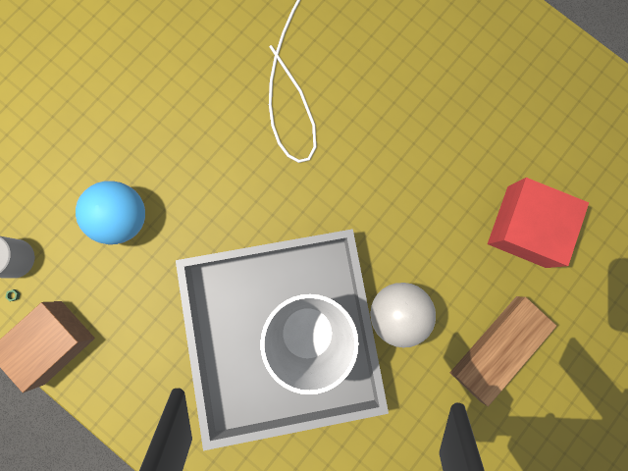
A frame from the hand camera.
(1) what is distance of the cup located at 309,343 to the camera
(in cm) Reply in plain English.
Solution: Somewhere near 41.0 centimetres.
(2) What's the depth of the spot at 155,395 in this frame in cm? Reply in plain English.
Solution: Somewhere near 40.7 centimetres.
(3) Is the gap between the camera and the spot at 55,429 smaller than 200 centimetres? Answer yes or no.
Solution: Yes
(4) Find the depth of the ball located at 402,315. (in cm) Reply in plain English.
Solution: Approximately 36.7 centimetres.
(5) Give me the direct distance from the spot at 47,356 to the tray located at 237,321. (in cm) Reply in plain English.
Solution: Looks like 16.1 centimetres.
(6) Can you estimate how far the block located at 502,349 is from the spot at 115,191 in cm? Reply in plain English.
Solution: Looks like 36.9 centimetres.
